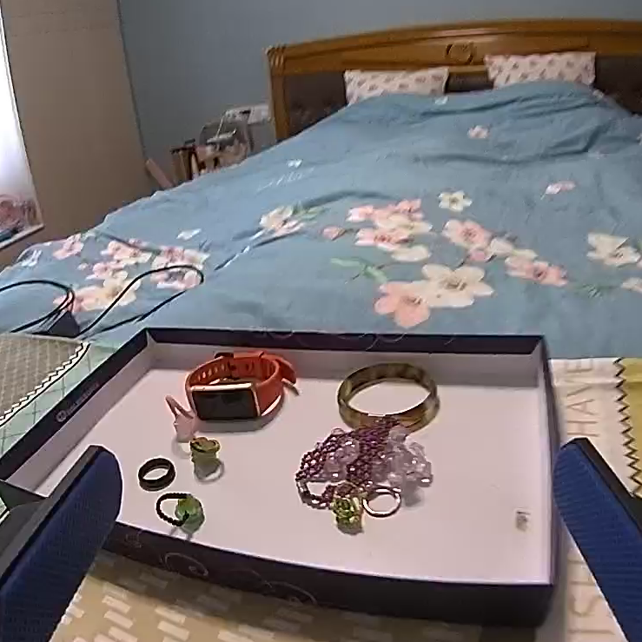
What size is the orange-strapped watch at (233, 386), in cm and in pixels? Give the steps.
True size ≈ 6.4 cm
Endpoints: (186, 386), (284, 386)
Apparent size = 284 - 186 = 98 px
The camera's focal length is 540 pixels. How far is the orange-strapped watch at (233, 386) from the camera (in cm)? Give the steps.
Distance from the camera = focal length * true size / apparent size = 540 * 6.4 / 98 = 35.3 cm
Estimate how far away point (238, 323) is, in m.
0.609
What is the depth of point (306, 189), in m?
1.071
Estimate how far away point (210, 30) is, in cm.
248.3
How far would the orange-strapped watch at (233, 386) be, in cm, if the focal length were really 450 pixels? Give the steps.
Distance from the camera = focal length * true size / apparent size = 450 * 6.4 / 98 = 29.4 cm
